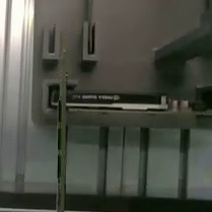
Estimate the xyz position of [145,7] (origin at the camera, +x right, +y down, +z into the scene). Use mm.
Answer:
(36, -95, 400)

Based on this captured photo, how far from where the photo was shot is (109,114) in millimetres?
318

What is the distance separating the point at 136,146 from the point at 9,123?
4.97 inches

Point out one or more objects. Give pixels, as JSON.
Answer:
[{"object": "ram", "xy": [62, 177]}]

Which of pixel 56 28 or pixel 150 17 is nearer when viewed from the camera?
pixel 56 28

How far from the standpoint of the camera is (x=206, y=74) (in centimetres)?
40.9

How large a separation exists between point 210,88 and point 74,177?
0.490ft

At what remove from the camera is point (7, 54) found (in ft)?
1.251

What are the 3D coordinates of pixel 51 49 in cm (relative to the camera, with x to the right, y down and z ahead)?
(-5.2, -5.3, 37.1)

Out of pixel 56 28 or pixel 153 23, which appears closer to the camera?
pixel 56 28

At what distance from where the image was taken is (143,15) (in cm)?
39.9

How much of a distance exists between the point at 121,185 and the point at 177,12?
0.578ft

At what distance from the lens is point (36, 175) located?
38.0 centimetres

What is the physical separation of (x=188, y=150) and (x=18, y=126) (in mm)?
169

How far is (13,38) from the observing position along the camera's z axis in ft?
1.258

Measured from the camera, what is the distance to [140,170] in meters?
0.400

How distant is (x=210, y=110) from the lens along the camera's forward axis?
335 millimetres
